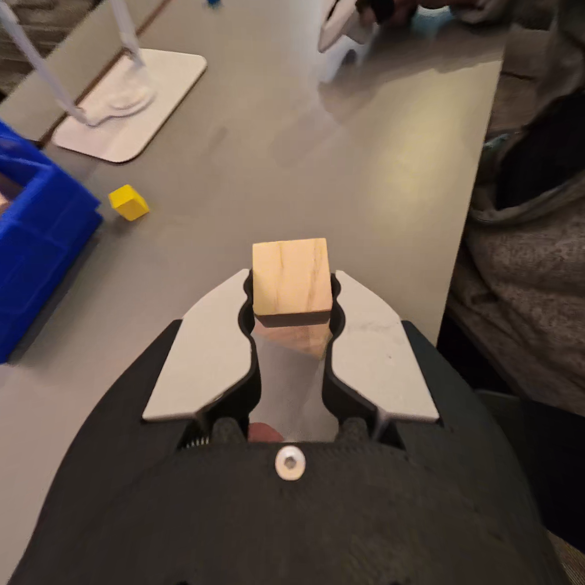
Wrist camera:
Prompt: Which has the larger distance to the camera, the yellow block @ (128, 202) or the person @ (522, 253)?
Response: yellow block

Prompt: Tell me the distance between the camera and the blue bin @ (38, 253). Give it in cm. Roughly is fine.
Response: 24

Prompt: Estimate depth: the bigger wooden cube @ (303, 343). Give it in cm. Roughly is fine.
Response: 22

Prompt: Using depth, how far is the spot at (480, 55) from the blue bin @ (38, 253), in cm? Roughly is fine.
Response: 55

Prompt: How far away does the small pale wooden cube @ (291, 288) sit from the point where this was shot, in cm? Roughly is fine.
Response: 12

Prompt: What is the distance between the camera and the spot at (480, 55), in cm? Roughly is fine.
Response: 31

